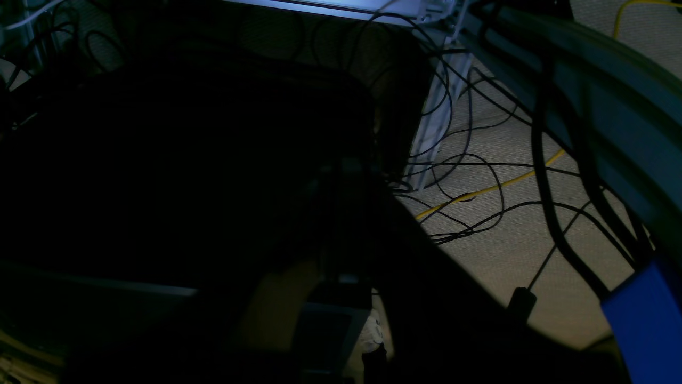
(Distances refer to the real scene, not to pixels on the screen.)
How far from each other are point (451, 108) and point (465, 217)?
0.324 meters

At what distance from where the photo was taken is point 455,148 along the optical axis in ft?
2.167

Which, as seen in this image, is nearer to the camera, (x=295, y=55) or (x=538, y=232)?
(x=295, y=55)

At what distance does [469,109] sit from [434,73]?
0.123m

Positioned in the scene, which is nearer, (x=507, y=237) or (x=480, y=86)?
(x=480, y=86)

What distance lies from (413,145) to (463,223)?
295 millimetres

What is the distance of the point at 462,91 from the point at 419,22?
15.9cm

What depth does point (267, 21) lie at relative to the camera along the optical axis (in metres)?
0.549

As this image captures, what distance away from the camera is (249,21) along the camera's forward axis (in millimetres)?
550

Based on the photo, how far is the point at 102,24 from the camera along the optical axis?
576mm

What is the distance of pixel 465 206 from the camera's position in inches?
29.56

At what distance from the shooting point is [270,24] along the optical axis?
551 millimetres

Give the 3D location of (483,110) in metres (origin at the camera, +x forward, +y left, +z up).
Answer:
(0.599, -0.284, 0.176)

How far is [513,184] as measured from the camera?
707mm

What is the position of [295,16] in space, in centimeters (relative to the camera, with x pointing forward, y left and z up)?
(54.1, 9.5, 33.6)

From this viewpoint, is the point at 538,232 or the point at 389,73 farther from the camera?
the point at 538,232

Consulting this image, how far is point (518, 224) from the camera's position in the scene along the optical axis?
78.3 centimetres
